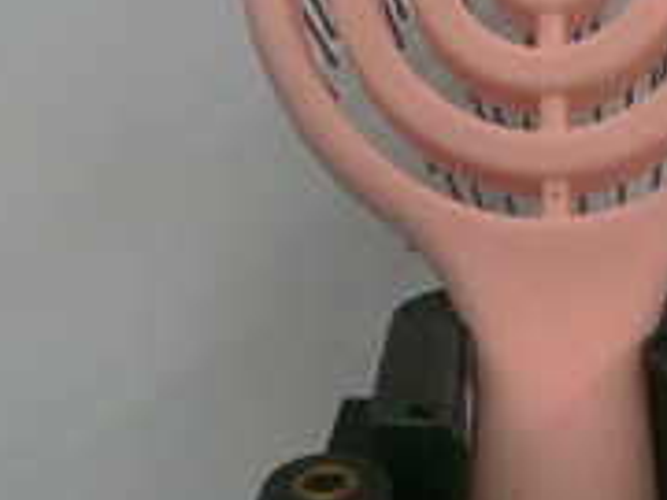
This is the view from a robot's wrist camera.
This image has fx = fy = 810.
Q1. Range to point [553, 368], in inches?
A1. 2.9 in

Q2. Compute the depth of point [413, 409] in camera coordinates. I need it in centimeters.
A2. 6.9 cm

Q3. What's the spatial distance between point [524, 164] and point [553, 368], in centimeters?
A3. 2.0 cm

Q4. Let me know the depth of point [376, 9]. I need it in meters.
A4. 0.085 m

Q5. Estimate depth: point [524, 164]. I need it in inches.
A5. 3.0 in

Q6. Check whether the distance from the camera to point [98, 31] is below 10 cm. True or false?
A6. false

